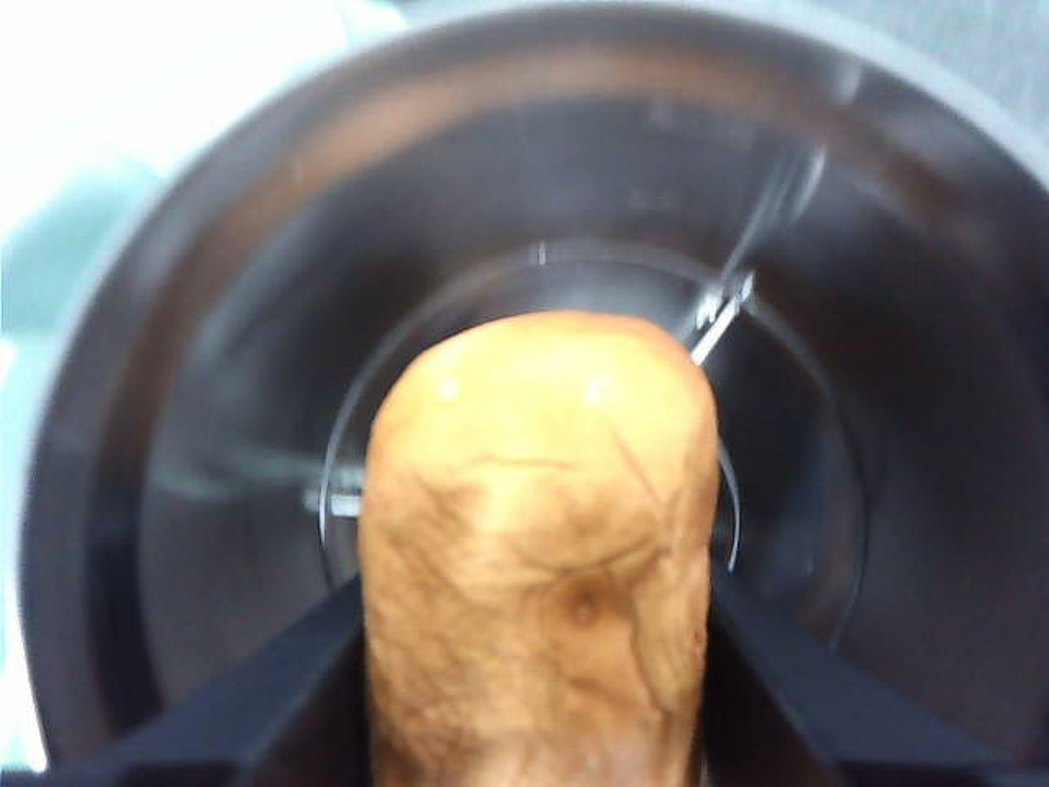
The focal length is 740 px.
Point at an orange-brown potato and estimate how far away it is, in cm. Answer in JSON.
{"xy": [541, 543], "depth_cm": 8.0}
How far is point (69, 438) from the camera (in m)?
0.098
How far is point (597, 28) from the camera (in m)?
0.113
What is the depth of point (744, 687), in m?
0.086
